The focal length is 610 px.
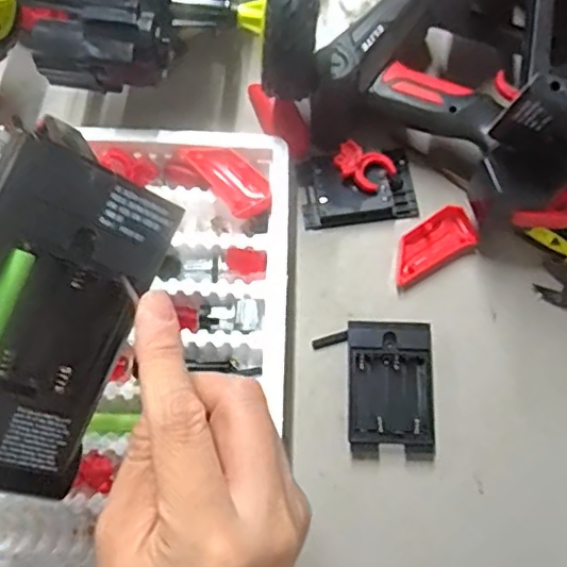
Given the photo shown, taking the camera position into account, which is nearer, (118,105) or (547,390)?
(547,390)

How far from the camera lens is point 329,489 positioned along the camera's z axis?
38.4 cm

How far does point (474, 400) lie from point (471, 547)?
0.089 meters

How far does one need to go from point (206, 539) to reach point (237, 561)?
1.1cm

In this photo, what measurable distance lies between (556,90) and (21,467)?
0.298 metres

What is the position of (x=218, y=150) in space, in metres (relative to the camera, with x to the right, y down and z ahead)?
(-0.044, -0.090, 0.414)

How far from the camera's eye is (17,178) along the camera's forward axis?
219 mm

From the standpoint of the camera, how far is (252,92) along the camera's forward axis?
1.552 ft

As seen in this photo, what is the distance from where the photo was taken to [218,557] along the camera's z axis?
0.594ft

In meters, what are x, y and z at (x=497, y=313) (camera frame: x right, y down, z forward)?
(0.146, 0.020, 0.421)

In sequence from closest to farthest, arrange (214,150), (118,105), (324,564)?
(324,564)
(214,150)
(118,105)

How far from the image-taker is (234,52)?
481mm

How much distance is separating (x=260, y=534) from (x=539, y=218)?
0.915 feet

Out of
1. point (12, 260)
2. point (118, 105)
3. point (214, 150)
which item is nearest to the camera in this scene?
point (12, 260)

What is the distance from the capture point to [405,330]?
1.324 feet

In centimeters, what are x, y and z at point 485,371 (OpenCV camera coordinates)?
(13.4, 5.9, 40.9)

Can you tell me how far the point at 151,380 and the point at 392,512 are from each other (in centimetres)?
24.4

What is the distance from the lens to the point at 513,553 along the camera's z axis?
1.231 ft

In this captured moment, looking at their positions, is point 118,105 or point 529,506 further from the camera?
point 118,105

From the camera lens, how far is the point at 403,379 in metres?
0.399

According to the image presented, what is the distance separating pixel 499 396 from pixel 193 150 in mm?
262

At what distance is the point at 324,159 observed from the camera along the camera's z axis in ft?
1.443
